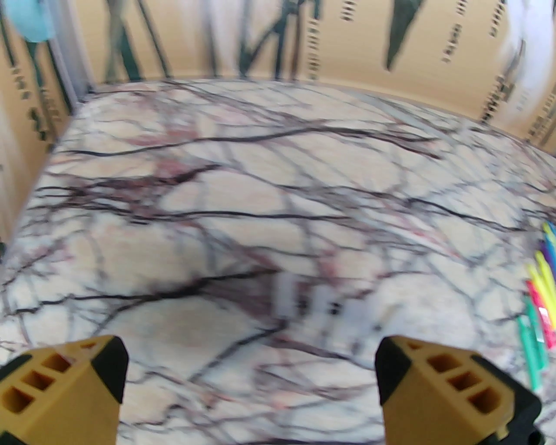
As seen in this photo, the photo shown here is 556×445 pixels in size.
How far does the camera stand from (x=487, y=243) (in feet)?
0.828

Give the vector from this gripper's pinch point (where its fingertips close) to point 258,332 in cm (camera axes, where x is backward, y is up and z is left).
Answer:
(-11.6, -4.4, -1.0)

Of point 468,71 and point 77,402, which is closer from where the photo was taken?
point 77,402

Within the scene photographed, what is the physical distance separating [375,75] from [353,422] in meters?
0.464

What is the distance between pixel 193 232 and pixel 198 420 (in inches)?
6.30

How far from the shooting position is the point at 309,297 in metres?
0.224

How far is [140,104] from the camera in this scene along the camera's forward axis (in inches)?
14.17

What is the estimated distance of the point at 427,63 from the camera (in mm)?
358

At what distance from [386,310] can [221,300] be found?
5.48 inches

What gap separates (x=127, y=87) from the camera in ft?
1.273

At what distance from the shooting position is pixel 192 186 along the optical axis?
282 millimetres

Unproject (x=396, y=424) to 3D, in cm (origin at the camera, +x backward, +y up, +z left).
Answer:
(-6.6, -7.0, -4.8)

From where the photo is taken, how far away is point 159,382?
0.594 ft

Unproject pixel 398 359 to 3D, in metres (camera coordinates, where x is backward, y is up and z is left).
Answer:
(-0.075, -0.047, -0.047)

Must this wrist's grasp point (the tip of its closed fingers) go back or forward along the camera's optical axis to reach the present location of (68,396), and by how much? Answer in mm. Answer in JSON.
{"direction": "back", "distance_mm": 40}

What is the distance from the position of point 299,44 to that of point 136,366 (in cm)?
44.1

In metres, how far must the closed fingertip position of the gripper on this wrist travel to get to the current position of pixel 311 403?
0.136

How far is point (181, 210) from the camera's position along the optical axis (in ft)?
0.873

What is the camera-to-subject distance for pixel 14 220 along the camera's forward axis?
0.299 m

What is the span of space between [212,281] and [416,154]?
29.2 cm

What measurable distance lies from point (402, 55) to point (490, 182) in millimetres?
237

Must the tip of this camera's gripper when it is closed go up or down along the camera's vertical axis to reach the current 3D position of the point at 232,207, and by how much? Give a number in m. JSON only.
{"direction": "up", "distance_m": 0.051}

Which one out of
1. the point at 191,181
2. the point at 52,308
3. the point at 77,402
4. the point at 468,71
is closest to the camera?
the point at 77,402

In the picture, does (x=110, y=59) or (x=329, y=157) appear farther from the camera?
(x=110, y=59)

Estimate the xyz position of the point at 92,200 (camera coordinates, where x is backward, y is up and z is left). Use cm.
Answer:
(-26.9, 1.4, 16.7)

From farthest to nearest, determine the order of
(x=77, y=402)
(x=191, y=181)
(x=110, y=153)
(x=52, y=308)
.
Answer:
1. (x=110, y=153)
2. (x=191, y=181)
3. (x=52, y=308)
4. (x=77, y=402)

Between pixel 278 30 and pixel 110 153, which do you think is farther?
pixel 278 30
